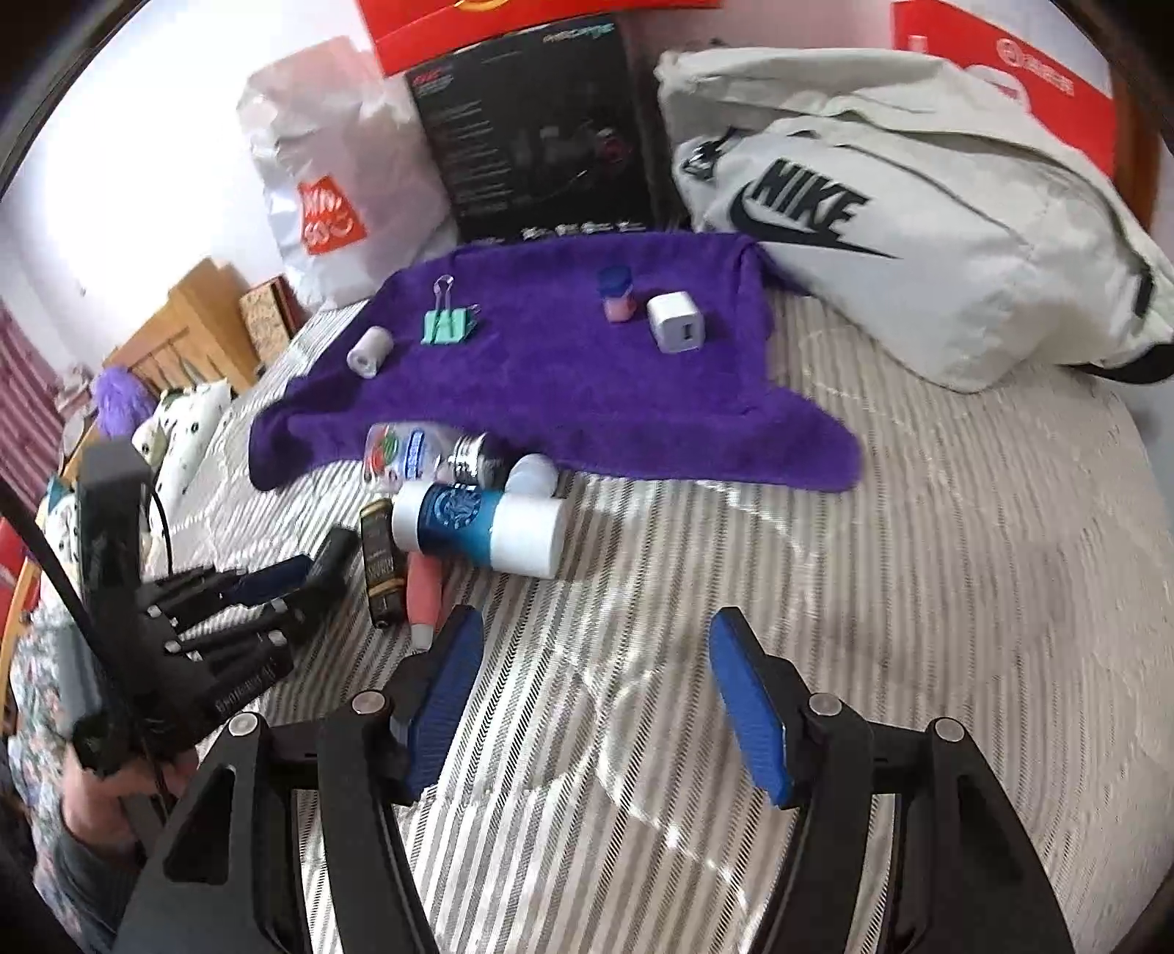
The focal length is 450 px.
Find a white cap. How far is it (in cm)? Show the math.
Position in the image: (527, 534)
Edge pixels: (522, 575), (533, 497)
Span in pixels = sqrt((533 - 522)**2 + (575 - 497)**2) = 79 px
Physical span ~ 3.2 cm
Depth = focal length * physical span / span in pixels = 450 * 3.2 / 79 = 18.2 cm
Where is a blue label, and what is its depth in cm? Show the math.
Position in the image: (454, 521)
Edge pixels: (451, 555), (462, 486)
Span in pixels = sqrt((462 - 451)**2 + (555 - 486)**2) = 70 px
Physical span ~ 3.0 cm
Depth = focal length * physical span / span in pixels = 450 * 3.0 / 70 = 19.3 cm
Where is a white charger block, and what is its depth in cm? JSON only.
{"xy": [674, 316], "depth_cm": 24.7}
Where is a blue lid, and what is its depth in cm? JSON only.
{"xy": [617, 276], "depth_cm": 27.4}
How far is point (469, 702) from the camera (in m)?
0.174
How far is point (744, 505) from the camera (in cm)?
20.4
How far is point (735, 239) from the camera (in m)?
0.283
